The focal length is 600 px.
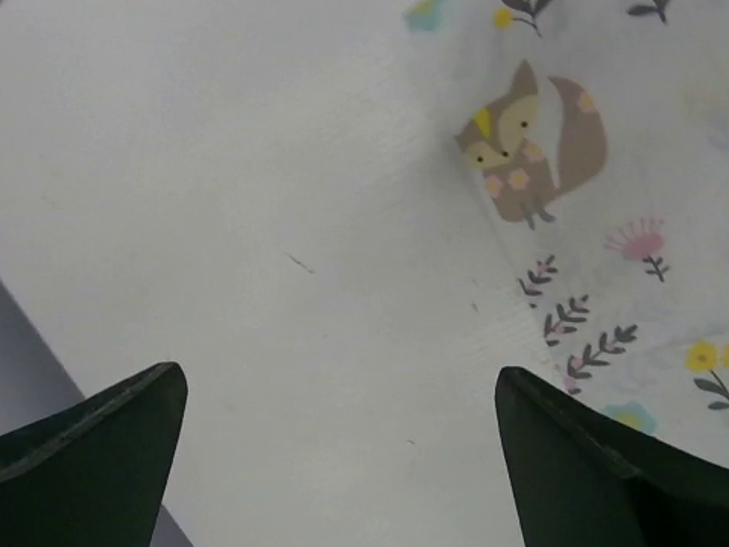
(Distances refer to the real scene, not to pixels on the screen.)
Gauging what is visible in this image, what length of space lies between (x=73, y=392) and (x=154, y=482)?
0.302 m

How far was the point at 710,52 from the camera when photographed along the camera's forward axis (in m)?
0.224

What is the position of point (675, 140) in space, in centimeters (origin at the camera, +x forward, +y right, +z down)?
(23.7, 12.3, -5.2)

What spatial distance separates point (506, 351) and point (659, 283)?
75 millimetres

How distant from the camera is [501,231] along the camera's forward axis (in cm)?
26.8

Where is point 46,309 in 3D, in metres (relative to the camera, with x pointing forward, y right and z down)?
(0.367, -0.199, 0.022)

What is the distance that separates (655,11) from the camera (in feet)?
0.735

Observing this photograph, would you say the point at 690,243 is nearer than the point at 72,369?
Yes

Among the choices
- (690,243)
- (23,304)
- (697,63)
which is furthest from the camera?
(23,304)

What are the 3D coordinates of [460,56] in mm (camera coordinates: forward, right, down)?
(249, 40, -89)

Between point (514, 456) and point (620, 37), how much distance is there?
0.576ft

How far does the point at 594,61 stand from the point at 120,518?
0.741ft

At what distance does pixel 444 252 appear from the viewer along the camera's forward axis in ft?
0.917

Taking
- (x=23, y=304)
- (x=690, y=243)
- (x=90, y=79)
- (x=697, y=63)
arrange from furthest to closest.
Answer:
(x=23, y=304) > (x=90, y=79) > (x=690, y=243) > (x=697, y=63)

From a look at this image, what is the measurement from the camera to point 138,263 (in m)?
0.333

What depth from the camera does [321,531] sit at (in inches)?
14.38

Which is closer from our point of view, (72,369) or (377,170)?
(377,170)

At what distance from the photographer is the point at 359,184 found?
28.0 cm

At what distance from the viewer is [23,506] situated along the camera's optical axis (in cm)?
7.8

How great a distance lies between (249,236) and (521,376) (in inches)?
7.97

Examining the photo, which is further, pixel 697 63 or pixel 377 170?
pixel 377 170

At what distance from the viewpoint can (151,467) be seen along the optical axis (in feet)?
0.417

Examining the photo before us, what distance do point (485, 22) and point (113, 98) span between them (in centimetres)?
18.5
